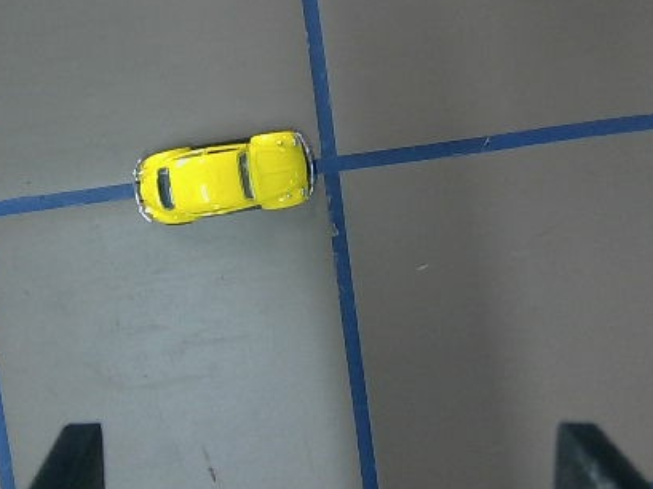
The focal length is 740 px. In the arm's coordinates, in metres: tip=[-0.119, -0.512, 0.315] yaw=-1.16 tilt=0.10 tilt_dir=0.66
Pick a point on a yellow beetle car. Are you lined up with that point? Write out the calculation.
Yellow beetle car: pixel (186, 184)
Spot straight below the gripper: (302, 255)
Error right in the picture ≈ -0.069 m
Error up in the picture ≈ 0.049 m
Picture right, in the arm's axes = (cos(yaw), sin(yaw)) = (cos(-1.16), sin(-1.16)) = (0.399, -0.917)
Picture up, in the arm's axes = (-sin(yaw), cos(yaw)) = (0.917, 0.399)
Move = error right * picture right + error up * picture up = -0.069 * (0.399, -0.917) + 0.049 * (0.917, 0.399) = (0.017, 0.083) m
Target = tip + move = (-0.119, -0.512) + (0.017, 0.083) = (-0.102, -0.429) m
Length of the move = sqrt(0.017^2 + 0.083^2) = 0.085 m
Lined up (within 0.02 m)? 0.085 >= 0.02, so no
